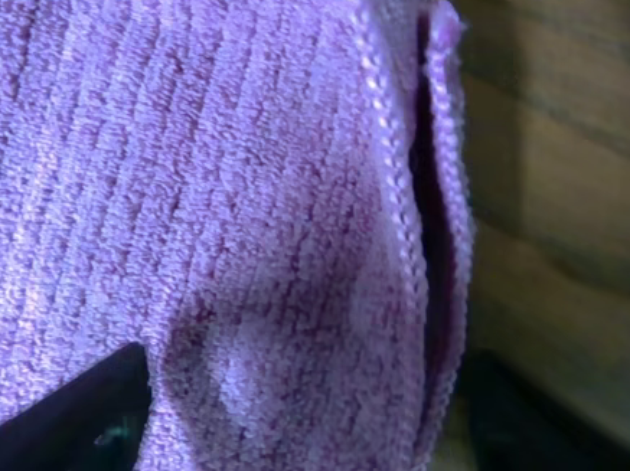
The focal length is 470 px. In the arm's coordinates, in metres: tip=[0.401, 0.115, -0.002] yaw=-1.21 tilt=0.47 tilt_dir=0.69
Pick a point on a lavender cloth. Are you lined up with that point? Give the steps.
Lavender cloth: at (133, 114)
Spot straight below the gripper: (311, 374)
Offset right in the picture: about -0.041 m
Offset up in the picture: about 0.057 m
Picture right, in the arm's axes = (cos(yaw), sin(yaw)) = (cos(-1.21), sin(-1.21)) = (0.353, -0.936)
Picture up, in the arm's axes = (-sin(yaw), cos(yaw)) = (0.936, 0.353)
Move = offset right * picture right + offset up * picture up = -0.041 * (0.353, -0.936) + 0.057 * (0.936, 0.353) = (0.039, 0.058) m
New position = tip + move = (0.401, 0.115) + (0.039, 0.058) = (0.440, 0.173) m
Distance to move = sqrt(0.039^2 + 0.058^2) = 0.070 m
Lined up (within 0.02 m)? 0.070 >= 0.02, so no
